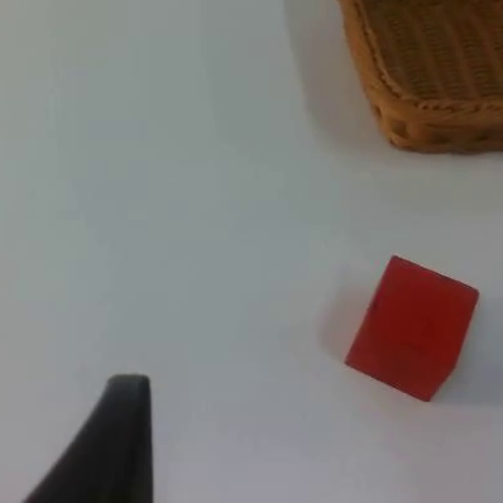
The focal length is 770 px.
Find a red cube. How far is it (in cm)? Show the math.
Pixel: (412, 325)
Opposite edges: (390, 385), (440, 274)
Span in the image = sqrt((440 - 390)**2 + (385 - 274)**2) = 122 px
True span ~ 6.6 cm
Depth = focal length * true span / span in the image = 770 * 6.6 / 122 = 41.7 cm
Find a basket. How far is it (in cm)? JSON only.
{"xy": [451, 34], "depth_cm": 57.7}
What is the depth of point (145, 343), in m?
0.44
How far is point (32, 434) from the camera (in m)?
0.41
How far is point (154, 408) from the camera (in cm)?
42.0
